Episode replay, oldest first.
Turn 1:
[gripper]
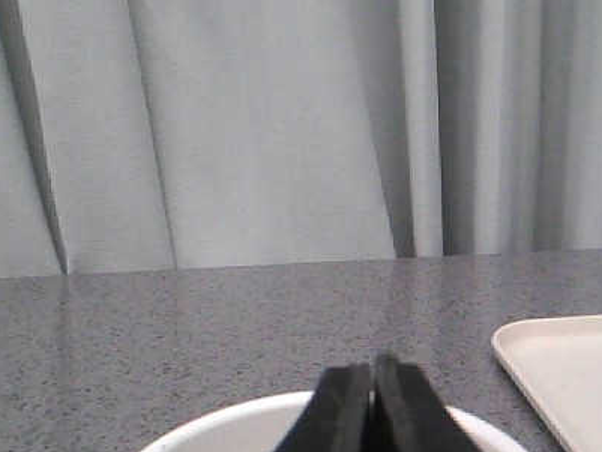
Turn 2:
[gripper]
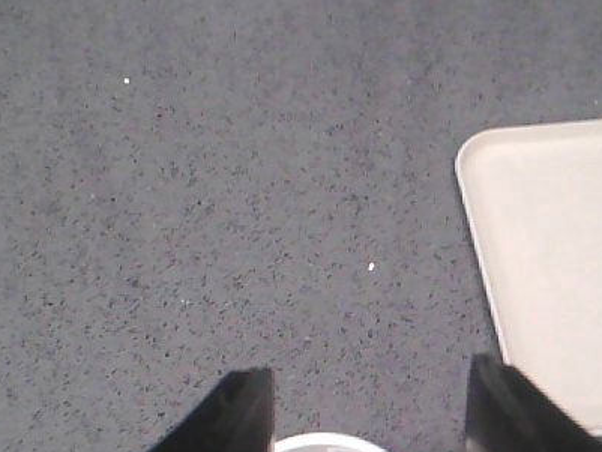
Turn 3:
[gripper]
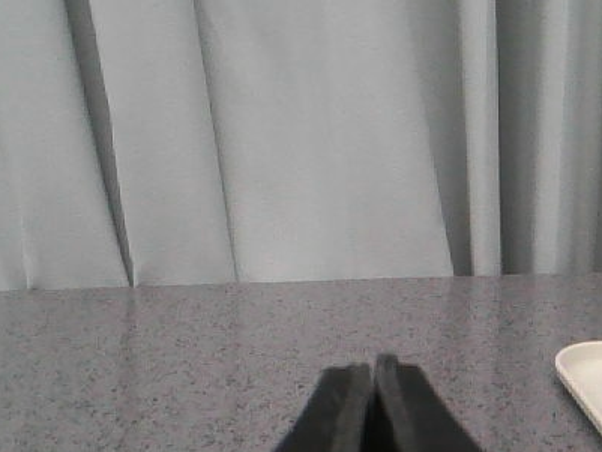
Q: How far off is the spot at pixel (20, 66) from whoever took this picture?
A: Approximately 61.4 cm.
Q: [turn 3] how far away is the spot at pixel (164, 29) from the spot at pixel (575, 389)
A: Approximately 41.8 cm.
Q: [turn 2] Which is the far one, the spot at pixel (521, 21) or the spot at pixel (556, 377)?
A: The spot at pixel (521, 21).
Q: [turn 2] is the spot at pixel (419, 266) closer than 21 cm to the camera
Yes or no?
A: No.
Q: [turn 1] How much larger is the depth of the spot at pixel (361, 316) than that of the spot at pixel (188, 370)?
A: Approximately 6.9 cm.
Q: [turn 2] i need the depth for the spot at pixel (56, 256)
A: Approximately 47.5 cm.
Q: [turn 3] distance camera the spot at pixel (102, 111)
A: Approximately 63.5 cm.
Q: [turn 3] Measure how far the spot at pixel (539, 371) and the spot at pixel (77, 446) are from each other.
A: Approximately 25.8 cm.
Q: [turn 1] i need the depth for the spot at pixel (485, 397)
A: Approximately 37.6 cm.
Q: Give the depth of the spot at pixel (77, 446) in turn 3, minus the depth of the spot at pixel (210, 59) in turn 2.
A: -19.5 cm.
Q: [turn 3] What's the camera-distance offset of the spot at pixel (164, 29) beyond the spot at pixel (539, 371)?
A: Approximately 17.7 cm.
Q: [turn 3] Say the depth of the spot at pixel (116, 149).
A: Approximately 62.6 cm.
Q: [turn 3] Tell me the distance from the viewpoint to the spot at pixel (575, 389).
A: Approximately 37.0 cm.
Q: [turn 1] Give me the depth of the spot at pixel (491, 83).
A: Approximately 62.1 cm.
